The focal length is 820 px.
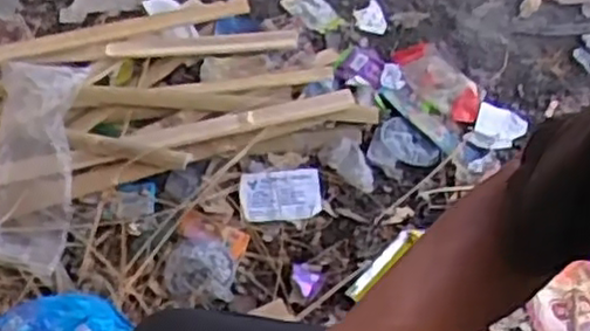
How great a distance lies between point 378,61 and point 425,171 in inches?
7.33

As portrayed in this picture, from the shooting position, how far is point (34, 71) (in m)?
1.09

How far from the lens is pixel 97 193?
106.1 centimetres

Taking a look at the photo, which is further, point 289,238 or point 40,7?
point 40,7

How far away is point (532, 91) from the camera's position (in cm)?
117.6

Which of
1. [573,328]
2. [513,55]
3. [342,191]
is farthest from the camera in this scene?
[513,55]

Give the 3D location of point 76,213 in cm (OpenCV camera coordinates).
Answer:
(-28.1, 6.2, 105.0)

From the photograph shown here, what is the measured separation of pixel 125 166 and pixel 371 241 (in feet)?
1.09

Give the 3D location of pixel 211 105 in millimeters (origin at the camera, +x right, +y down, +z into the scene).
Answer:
(-116, -83, 1142)

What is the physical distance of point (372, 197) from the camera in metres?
1.09

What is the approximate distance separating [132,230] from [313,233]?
0.753 feet

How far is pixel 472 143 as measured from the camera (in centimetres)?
110.8

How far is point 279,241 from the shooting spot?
1.04 metres

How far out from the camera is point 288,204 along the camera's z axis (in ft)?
3.49

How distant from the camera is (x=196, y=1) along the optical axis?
124.3 centimetres

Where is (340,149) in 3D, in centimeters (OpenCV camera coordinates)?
(6.1, -2.2, 111.3)

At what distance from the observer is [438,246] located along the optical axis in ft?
1.56

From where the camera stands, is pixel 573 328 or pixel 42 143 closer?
pixel 573 328

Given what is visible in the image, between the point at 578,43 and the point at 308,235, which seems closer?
the point at 308,235

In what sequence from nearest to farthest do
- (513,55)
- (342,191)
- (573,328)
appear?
(573,328) < (342,191) < (513,55)

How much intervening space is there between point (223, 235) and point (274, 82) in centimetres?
23.7

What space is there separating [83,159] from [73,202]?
60mm

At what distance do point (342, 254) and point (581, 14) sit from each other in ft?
1.80
